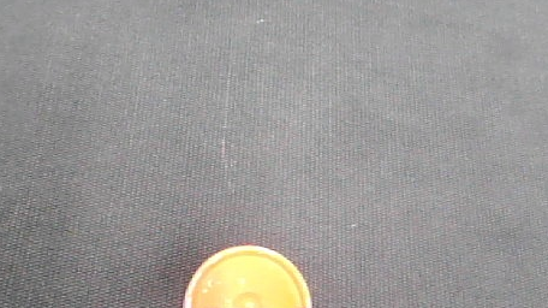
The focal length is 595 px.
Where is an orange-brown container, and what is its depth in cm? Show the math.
Pixel: (249, 285)
Edge pixels: (187, 289), (311, 304)
Span in the image = sqrt((311 - 187)**2 + (304 - 289)**2) = 125 px
True span ~ 4.6 cm
Depth = focal length * true span / span in the image = 595 * 4.6 / 125 = 21.9 cm
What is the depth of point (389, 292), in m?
0.296
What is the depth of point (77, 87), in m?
0.319
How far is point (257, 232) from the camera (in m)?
0.300
